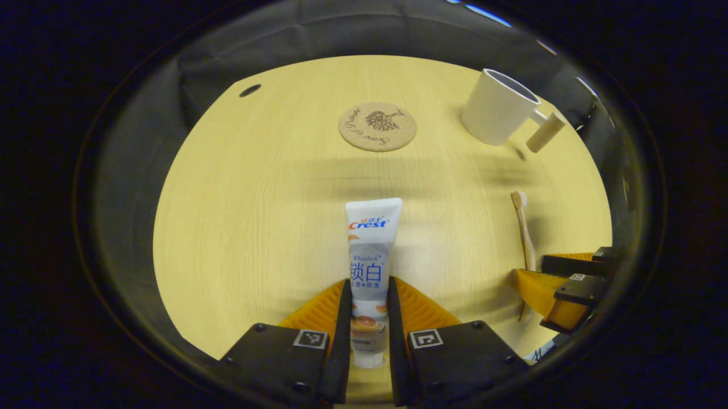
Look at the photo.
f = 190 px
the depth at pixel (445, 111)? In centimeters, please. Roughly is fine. 20 centimeters
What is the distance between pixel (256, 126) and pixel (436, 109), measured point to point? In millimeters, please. 248 millimeters
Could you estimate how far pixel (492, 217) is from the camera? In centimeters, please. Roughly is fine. 16 centimeters
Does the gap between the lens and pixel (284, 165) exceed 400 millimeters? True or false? false
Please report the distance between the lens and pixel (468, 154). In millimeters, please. 180 millimeters
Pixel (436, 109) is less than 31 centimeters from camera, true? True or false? true
